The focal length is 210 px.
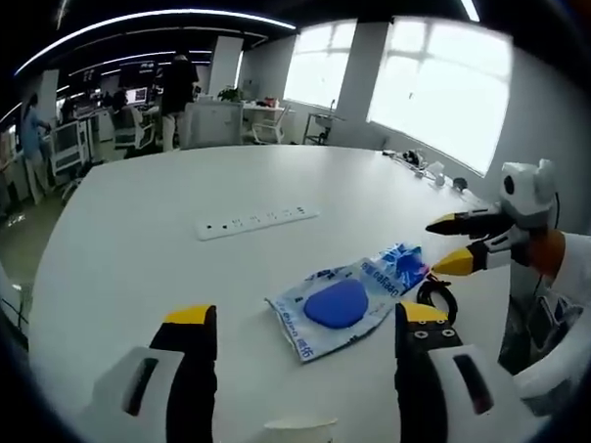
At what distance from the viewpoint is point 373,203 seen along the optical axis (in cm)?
63.7

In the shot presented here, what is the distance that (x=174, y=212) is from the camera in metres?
0.426

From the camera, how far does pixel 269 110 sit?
3.018m

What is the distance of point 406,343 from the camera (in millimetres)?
66

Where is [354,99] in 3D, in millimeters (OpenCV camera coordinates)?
(859, -1814, 2580)

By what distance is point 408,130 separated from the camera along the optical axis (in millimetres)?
2089

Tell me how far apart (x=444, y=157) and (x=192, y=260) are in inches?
96.35

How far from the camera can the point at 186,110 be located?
3.851ft

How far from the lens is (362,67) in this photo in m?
2.277

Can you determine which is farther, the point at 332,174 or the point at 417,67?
the point at 417,67

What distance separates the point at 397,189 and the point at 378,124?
206.1cm

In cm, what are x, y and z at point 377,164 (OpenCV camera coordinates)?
(47.0, -32.7, 109.3)

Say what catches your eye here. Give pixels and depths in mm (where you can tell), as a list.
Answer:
- white power strip (258, 219): 463 mm
- smaller blue-printed packet (402, 262): 386 mm
- white tabletop (133, 246): 312 mm
- black ring (435, 297)
- paper cup (299, 434)

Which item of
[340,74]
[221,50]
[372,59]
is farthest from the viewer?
[221,50]

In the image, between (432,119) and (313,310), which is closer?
(313,310)

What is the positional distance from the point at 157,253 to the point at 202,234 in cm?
10.4

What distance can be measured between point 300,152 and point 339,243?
0.676 meters

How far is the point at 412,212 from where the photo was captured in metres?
0.646
